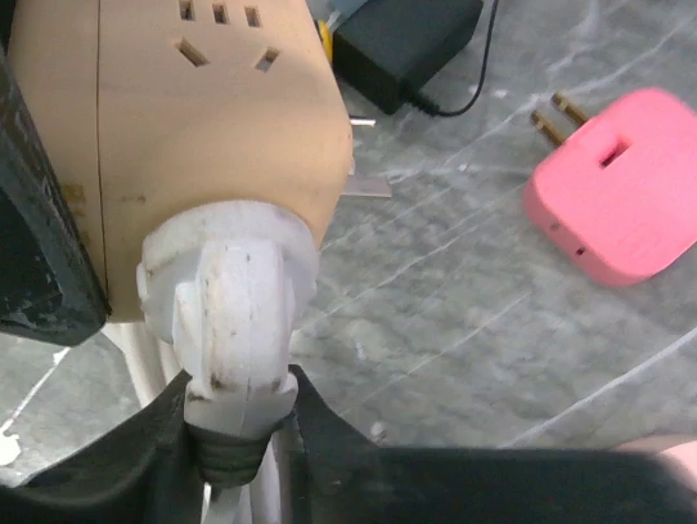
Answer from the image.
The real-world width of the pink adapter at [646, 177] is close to 3in.
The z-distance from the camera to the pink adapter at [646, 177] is 8in.
